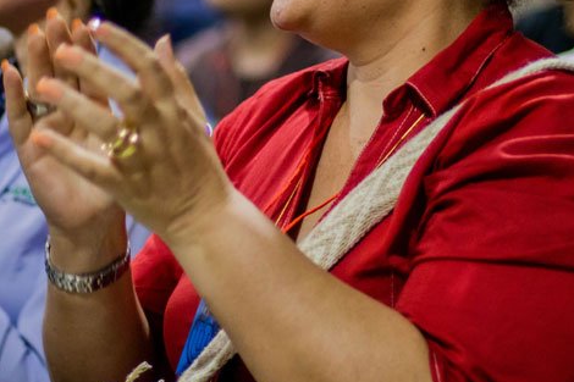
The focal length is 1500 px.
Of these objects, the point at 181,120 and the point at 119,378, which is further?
the point at 119,378

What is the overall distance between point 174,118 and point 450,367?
1.20 ft

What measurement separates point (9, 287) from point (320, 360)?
993 millimetres

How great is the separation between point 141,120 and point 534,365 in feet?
1.50

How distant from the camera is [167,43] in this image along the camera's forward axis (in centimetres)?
166

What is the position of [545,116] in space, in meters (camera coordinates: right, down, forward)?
(0.28, -0.08, 1.60)

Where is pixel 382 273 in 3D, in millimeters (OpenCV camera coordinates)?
(105, 91, 1651)

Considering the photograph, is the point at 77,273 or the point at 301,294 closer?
the point at 301,294

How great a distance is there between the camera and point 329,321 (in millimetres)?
1447

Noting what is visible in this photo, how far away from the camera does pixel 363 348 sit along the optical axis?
1.45 metres

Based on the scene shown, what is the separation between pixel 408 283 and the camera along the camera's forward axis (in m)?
1.55

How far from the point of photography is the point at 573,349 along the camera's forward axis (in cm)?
150

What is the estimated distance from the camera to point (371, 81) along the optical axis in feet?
6.07

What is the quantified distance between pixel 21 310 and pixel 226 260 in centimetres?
92

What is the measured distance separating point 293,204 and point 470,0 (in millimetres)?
328

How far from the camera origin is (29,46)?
5.60 ft

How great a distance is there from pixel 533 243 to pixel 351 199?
0.25 meters

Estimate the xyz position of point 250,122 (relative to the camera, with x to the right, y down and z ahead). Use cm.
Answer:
(-5, -9, 204)

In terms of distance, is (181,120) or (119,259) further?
(119,259)

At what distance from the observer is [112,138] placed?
1.40 m

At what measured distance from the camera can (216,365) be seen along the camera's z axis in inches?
66.7
